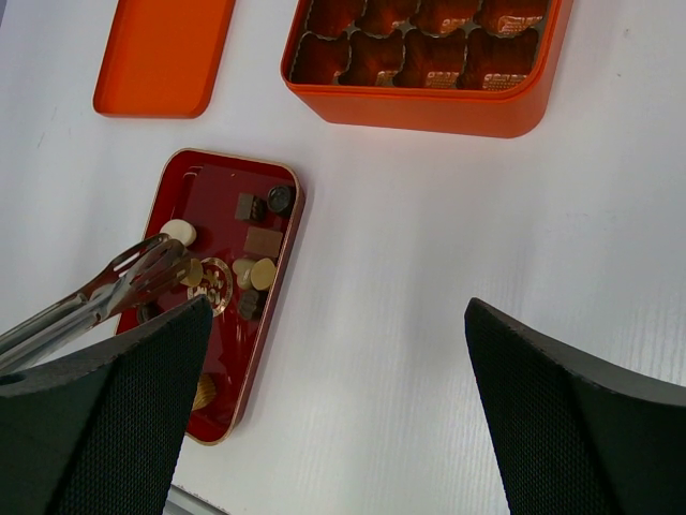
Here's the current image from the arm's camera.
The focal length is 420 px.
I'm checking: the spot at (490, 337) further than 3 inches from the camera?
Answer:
Yes
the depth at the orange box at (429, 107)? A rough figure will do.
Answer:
It's 11 inches away.
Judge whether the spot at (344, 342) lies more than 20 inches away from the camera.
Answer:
No
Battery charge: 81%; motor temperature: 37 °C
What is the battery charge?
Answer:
The battery charge is 81%.
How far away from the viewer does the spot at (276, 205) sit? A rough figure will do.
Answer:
14 inches, roughly.
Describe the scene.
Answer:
A dark red tray with assorted chocolates sits on a white surface, with metal tongs reaching over it from the left. An orange box with a brown divided insert is at the top, and a flat orange lid or tray lies at the upper left. Two black gripper fingers show at the bottom of the view.
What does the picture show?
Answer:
A wrist or gripper camera's view of a white surface with a red tray of chocolates, metal tongs, an orange box with compartments and a flat orange piece.
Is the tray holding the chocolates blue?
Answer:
No, the tray holding the chocolates is dark red with a gold-coloured rim.
